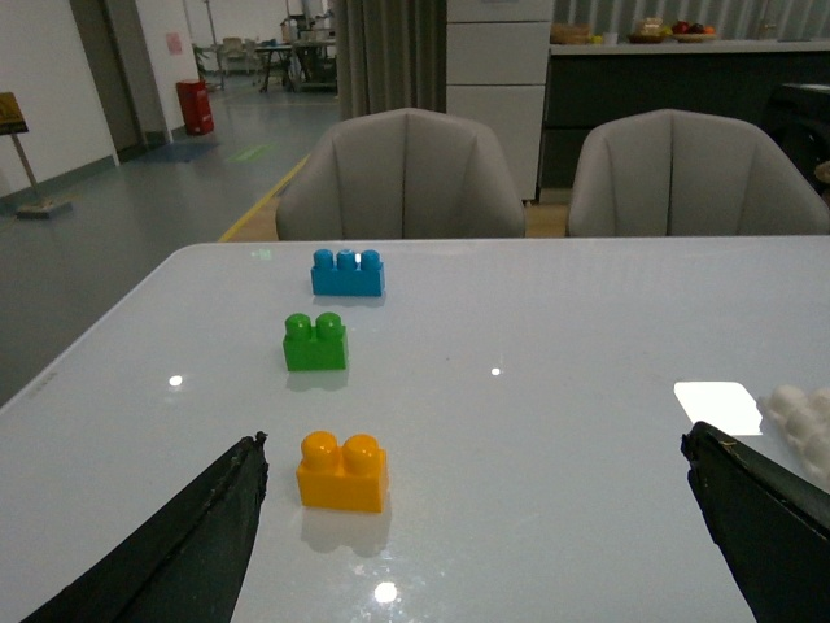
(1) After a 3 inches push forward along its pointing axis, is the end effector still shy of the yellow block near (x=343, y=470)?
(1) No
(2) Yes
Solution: 2
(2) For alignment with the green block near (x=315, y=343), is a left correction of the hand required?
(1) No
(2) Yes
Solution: 2
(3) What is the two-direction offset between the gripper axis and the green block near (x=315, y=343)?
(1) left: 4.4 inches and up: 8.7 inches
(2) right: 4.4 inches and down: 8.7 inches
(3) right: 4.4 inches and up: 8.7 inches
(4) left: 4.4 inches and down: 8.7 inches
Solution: 4
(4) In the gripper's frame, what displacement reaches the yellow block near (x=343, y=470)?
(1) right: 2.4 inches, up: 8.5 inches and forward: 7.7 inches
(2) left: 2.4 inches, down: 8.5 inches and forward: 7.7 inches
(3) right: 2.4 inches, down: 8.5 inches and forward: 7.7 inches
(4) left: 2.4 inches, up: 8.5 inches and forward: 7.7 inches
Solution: 2
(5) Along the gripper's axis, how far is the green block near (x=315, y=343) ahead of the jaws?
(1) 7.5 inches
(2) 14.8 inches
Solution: 2
